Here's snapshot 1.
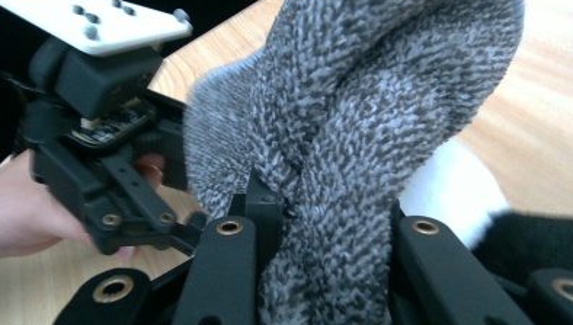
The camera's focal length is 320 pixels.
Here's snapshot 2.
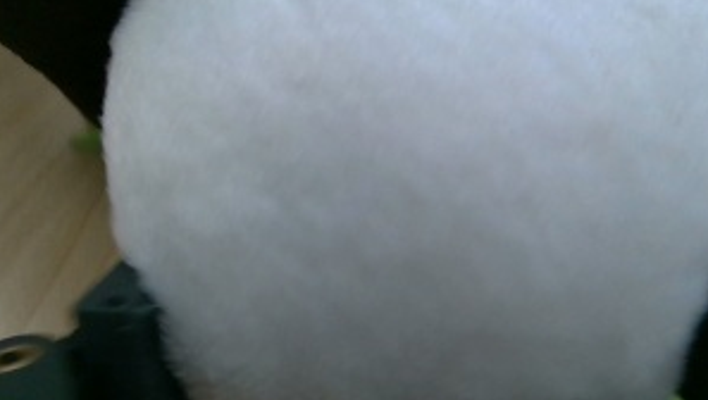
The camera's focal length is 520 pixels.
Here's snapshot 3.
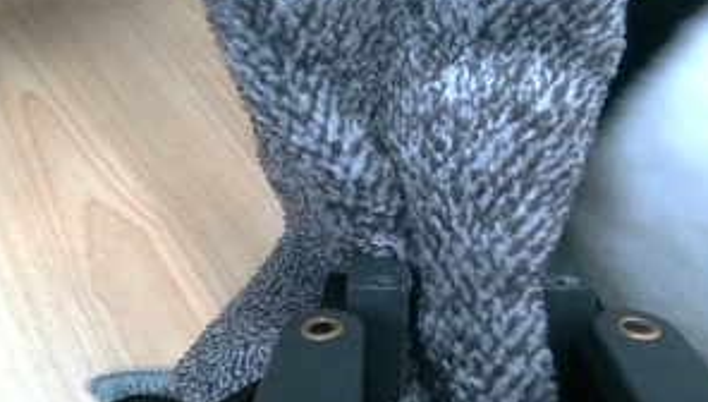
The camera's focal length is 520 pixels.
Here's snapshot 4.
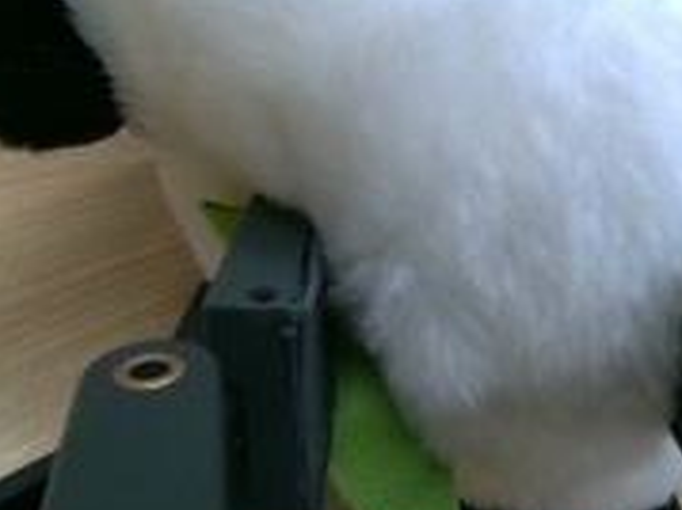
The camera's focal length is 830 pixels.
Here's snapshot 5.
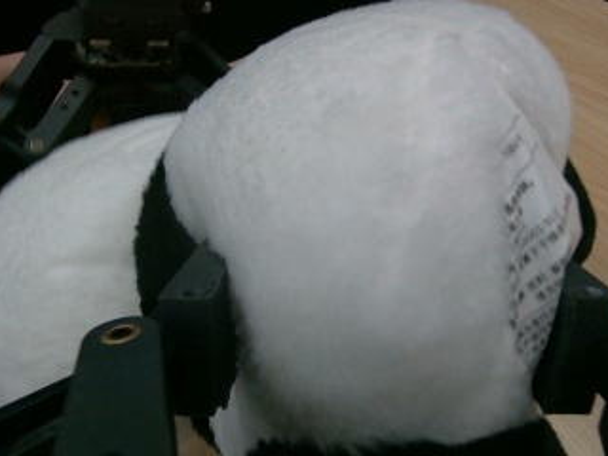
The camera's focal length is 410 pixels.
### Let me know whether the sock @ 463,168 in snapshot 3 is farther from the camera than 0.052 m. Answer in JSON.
{"result": true}

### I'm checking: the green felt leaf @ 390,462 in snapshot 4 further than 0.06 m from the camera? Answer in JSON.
{"result": true}

